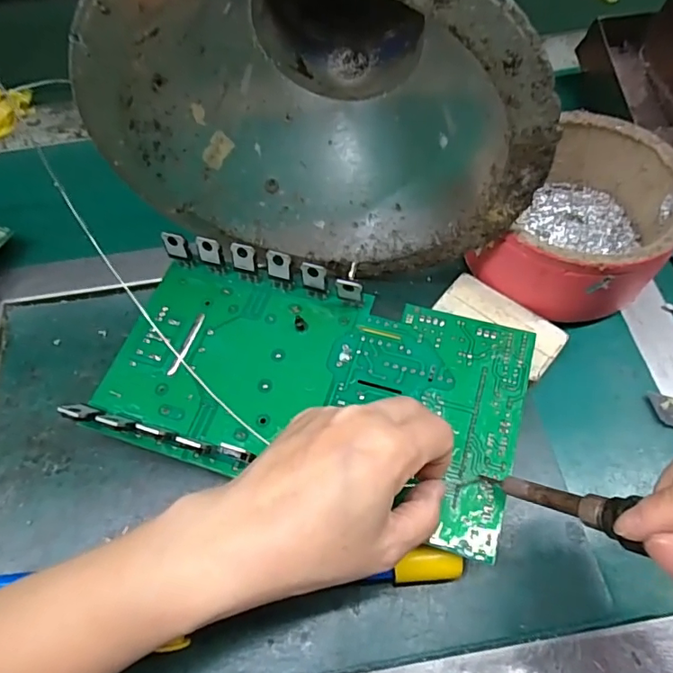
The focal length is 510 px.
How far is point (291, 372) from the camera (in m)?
0.263
